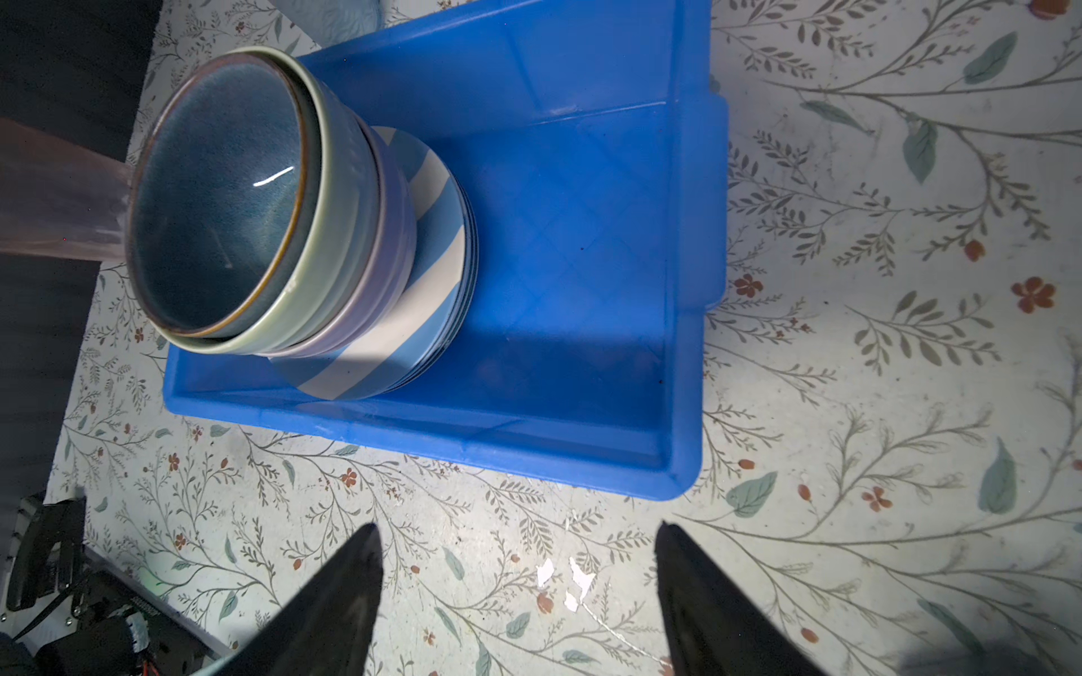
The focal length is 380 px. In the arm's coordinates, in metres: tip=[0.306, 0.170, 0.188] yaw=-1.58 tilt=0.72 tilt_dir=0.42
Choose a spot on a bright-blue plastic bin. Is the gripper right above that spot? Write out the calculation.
Bright-blue plastic bin: pixel (558, 97)
Where the gripper would land: (580, 482)
Error right in the image ≈ -0.019 m
Error up in the image ≈ 0.234 m
Image right, in the arm's axes = (cos(yaw), sin(yaw)) = (cos(-1.58), sin(-1.58)) = (-0.009, -1.000)
Image up, in the arm's axes = (-sin(yaw), cos(yaw)) = (1.000, -0.009)
Move = error right × image right + error up × image up = -0.019 × (-0.009, -1.000) + 0.234 × (1.000, -0.009) = (0.234, 0.017) m
New position = tip + move = (0.306, 0.170) + (0.234, 0.017) = (0.540, 0.187) m
Distance to move = √(0.234² + 0.017²) = 0.235 m
Lined up (within 0.02 m)? 0.235 ≥ 0.02, so no
